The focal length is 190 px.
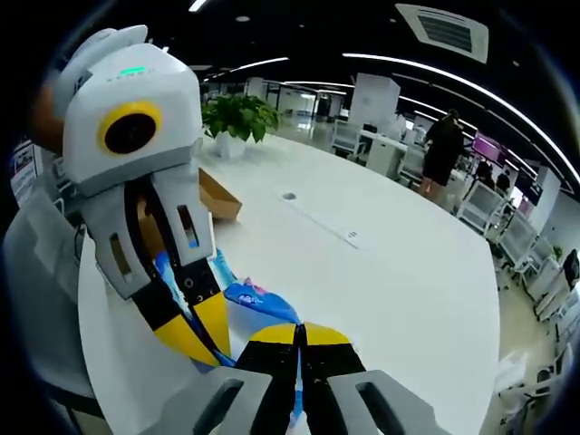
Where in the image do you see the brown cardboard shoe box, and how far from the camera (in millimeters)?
(223, 202), 349 millimeters

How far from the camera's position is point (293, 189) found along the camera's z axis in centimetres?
58.3

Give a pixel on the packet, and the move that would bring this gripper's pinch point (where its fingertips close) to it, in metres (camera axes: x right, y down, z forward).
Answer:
[260, 303], offset (-0.040, -0.002, 0.010)

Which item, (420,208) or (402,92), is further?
(402,92)

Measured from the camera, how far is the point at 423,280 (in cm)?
34.6

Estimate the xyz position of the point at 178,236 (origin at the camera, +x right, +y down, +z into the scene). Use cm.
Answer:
(-6.7, 0.2, 9.1)

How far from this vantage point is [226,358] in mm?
96

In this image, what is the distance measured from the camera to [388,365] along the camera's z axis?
20.4cm

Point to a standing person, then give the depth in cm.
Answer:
[440,150], 176.3 cm

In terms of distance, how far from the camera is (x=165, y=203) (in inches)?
3.39

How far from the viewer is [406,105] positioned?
4418 mm

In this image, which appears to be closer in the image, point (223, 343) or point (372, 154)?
point (223, 343)

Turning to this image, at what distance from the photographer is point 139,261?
0.256ft

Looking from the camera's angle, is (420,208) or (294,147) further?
(294,147)

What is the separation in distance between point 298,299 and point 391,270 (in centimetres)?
21.0

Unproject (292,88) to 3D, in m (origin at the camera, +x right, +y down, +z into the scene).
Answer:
(-0.224, -4.972, 5.226)

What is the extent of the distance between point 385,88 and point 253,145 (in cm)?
512.0

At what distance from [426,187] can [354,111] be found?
3750mm

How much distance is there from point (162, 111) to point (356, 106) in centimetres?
593.0

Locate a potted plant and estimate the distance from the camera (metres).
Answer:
(236, 114), 0.626 metres

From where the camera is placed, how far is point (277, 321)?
12.8 cm
